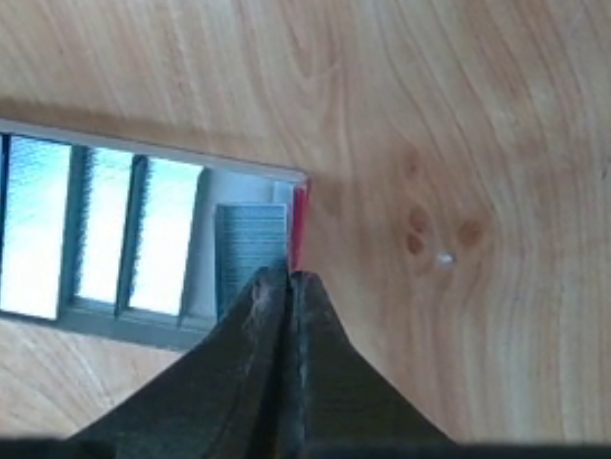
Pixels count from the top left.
The actual distance between point column 401, row 178 and point column 240, row 330 is close to 69 millimeters.
Between point column 10, row 325 and point column 500, row 137, the distance is 109 millimeters.
Seen from the camera, point column 10, row 325 lies at a depth of 187 millimeters.
The vector from point column 531, row 195 to point column 464, row 19 has a length of 38 millimeters.
Point column 240, row 330 sits 114 millimeters from the camera.
Point column 92, row 301 is at a depth of 179 millimeters.
Measured from the camera, point column 531, row 195 is 172 millimeters away.
Point column 500, row 137 has a depth from the camera of 169 millimeters.
